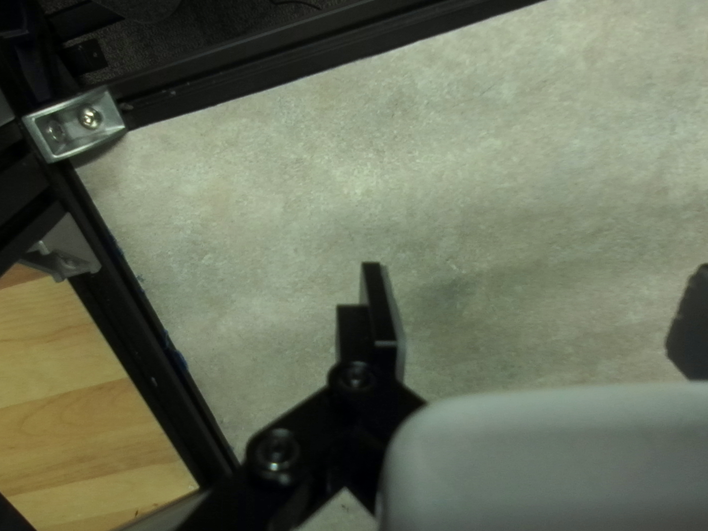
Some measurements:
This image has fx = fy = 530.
Operator: How long is the metal bracket at <77, 124>, as best you can tell, in mm?
Robot: 34 millimetres.
Operator: What's the depth to the metal bracket at <77, 124>, in mm?
Robot: 214 millimetres.
